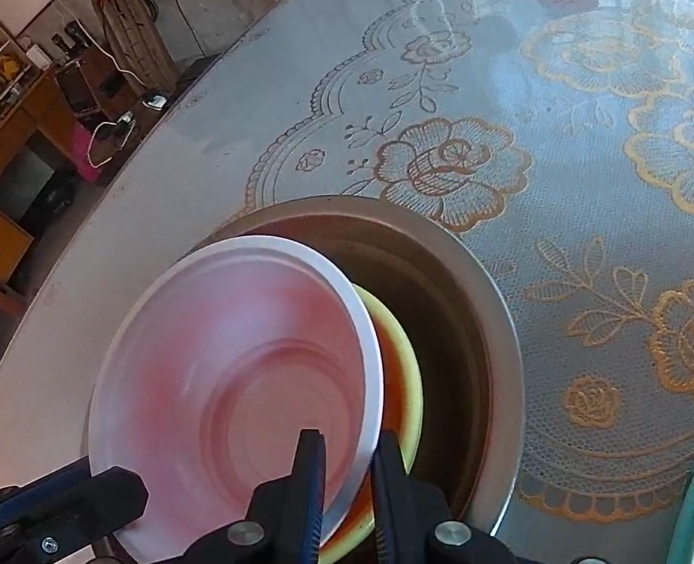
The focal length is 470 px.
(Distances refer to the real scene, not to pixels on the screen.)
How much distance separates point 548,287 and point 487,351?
0.076 m

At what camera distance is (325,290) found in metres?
0.145

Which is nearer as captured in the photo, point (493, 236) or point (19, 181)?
point (493, 236)

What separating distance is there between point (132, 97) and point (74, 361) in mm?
1922

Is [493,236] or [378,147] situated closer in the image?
[493,236]

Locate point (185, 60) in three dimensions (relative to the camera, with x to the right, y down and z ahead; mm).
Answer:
(-622, -875, 1587)

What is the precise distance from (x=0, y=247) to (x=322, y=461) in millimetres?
2741

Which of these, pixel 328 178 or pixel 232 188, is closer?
pixel 328 178

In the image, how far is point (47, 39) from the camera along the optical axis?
1838 mm

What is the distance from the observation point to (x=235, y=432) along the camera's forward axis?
17.9cm

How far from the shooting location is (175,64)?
1611 millimetres

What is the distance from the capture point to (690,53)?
22.4 cm

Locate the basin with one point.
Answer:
(476, 321)

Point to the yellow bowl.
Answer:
(404,365)

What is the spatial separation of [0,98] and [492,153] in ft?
9.581

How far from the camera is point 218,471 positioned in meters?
0.168

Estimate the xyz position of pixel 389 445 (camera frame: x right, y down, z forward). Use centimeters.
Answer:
(1.0, 4.0, 10.7)

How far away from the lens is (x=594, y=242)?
0.186 meters

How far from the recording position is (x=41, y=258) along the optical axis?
221.7 centimetres
